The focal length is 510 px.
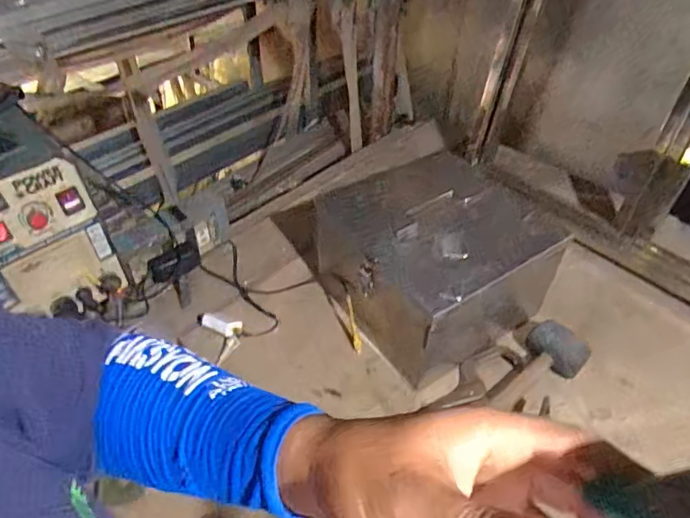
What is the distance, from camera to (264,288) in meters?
0.98

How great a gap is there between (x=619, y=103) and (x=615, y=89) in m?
0.06

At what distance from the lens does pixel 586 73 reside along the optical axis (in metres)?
1.92

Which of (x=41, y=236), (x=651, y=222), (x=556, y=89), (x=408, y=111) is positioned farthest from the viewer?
(x=556, y=89)

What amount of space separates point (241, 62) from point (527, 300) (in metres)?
1.60

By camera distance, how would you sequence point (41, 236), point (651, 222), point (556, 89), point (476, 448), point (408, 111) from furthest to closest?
point (556, 89), point (408, 111), point (651, 222), point (41, 236), point (476, 448)

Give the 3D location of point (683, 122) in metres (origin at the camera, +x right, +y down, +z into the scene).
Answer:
(0.644, -0.260, 0.954)

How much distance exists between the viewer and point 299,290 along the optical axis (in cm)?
96.8

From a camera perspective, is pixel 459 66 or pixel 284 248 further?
pixel 459 66

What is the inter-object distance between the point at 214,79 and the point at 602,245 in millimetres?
1552

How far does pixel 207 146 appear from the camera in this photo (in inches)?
60.67

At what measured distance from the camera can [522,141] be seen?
2026mm

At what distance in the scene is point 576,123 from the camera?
2018mm

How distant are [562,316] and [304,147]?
985mm

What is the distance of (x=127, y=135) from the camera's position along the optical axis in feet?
4.53

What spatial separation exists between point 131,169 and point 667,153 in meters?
1.29

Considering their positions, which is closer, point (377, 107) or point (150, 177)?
point (150, 177)

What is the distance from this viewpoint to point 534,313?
3.095 feet

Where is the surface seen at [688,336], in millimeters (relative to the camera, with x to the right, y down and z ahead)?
(637, 143, 940)

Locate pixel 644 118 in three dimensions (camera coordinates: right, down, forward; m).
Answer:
(1.104, -0.520, 1.851)

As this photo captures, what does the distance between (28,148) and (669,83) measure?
6.355ft

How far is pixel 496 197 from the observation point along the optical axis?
2.902ft

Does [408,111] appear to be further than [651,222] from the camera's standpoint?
Yes
